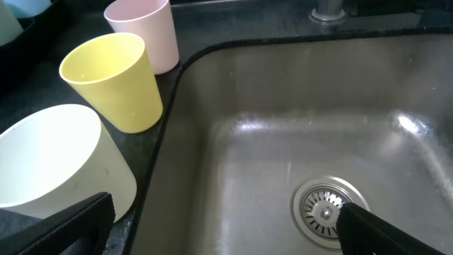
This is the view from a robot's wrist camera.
Is the yellow cup at x=106, y=69 beyond where the jaws end up after a 8.2 cm advance along their pointing direction? Yes or no?
Answer: Yes
how far do the fingers have to go forward to get to the drain at x=321, y=195
(in cm)
Answer: About 21.7 cm
In the wrist camera image, what side-to-side and up-down translation aligns the tool tip with the yellow cup at x=106, y=69 in cm?
Answer: Left by 12.9 cm, then up by 1.4 cm
By how much, and which way, is the white cup at x=64, y=163 off to the side of the gripper in cm?
Answer: Left by 9.9 cm
